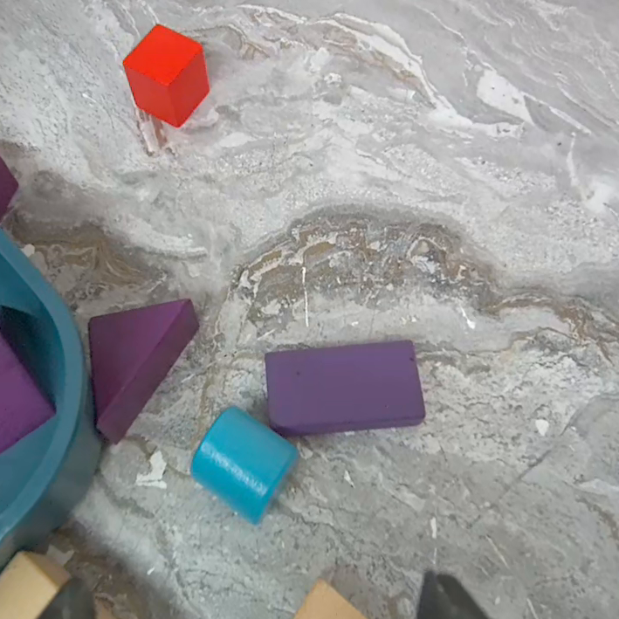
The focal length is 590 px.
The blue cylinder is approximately three centimetres in width.
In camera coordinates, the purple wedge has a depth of twenty-three centimetres.
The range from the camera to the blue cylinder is twenty-one centimetres.
